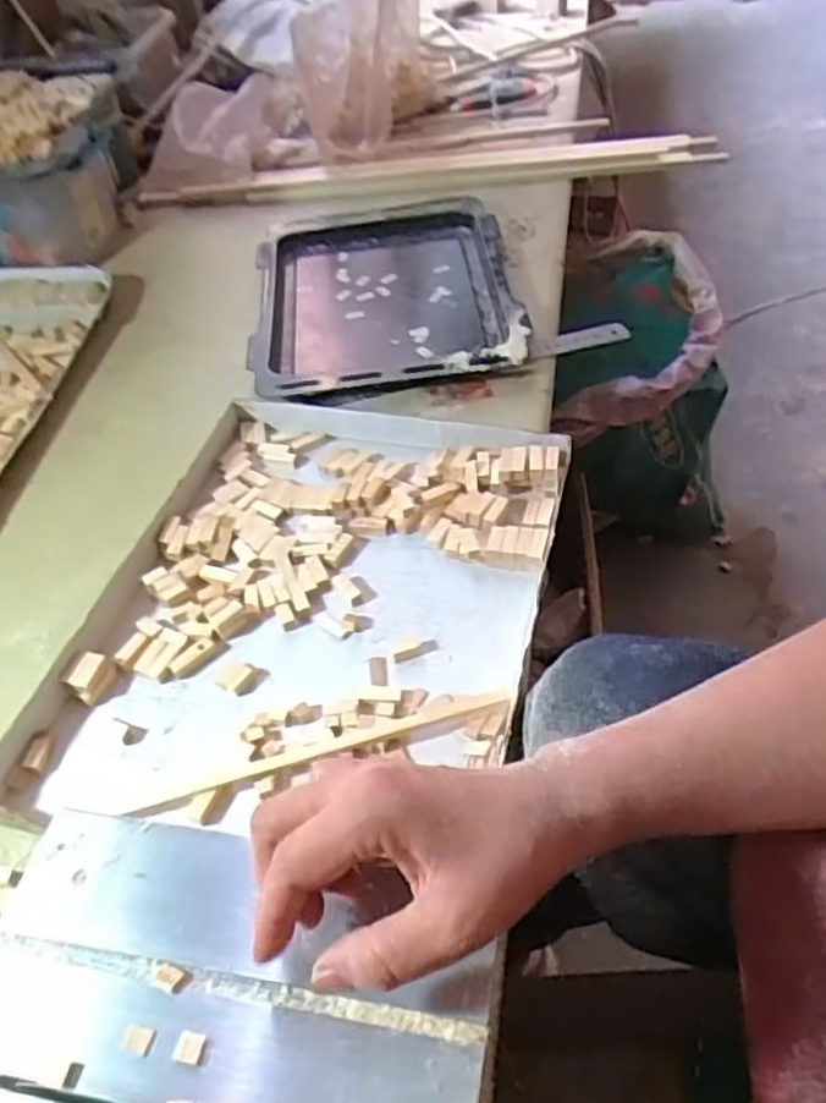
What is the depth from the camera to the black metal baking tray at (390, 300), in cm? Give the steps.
Edges: (247, 361), (529, 316)
True size across the line of sight ≈ 31.3 cm
Size in the image = √((529 - 247)² + (361 - 316)²) = 286 px
Focal length ≈ 810 px
Depth = focal length · true size / size in the image = 810 · 31.3 / 286 = 88.6 cm
